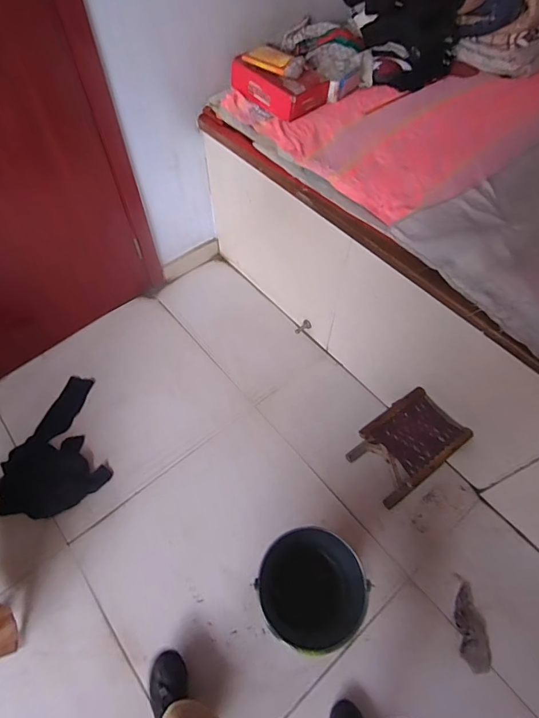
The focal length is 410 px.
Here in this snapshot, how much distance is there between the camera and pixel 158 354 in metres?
1.71

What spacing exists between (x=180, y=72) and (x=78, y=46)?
33.5 cm

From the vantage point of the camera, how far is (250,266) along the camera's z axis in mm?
1872

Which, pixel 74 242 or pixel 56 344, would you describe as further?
pixel 56 344

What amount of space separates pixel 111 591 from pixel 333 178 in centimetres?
145.2

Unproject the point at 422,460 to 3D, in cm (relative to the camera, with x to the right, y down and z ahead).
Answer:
(47.2, 31.3, 126.0)

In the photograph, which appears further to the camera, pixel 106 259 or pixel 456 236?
pixel 106 259

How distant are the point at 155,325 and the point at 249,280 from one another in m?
0.48

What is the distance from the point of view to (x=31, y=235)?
1456mm

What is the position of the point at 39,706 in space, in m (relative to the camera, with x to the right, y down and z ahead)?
(-0.643, 0.972, 1.141)

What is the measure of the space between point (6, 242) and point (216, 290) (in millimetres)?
841

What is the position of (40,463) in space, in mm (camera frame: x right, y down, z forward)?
(-821, 376, 1464)

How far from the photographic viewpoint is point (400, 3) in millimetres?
1515

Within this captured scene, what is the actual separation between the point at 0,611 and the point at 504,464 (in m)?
1.57

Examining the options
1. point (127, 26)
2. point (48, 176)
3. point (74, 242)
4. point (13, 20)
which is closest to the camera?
point (13, 20)

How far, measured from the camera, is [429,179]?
4.129 feet

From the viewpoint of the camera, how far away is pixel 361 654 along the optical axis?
118.6 centimetres

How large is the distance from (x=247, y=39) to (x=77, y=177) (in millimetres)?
770

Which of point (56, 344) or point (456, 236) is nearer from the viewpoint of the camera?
point (456, 236)

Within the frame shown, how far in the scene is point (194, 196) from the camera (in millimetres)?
1735

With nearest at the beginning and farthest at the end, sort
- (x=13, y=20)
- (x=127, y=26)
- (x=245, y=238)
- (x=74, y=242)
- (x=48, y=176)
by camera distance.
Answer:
(x=13, y=20) → (x=127, y=26) → (x=48, y=176) → (x=74, y=242) → (x=245, y=238)

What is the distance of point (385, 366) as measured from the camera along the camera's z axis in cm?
149.4

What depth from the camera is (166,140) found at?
1497mm
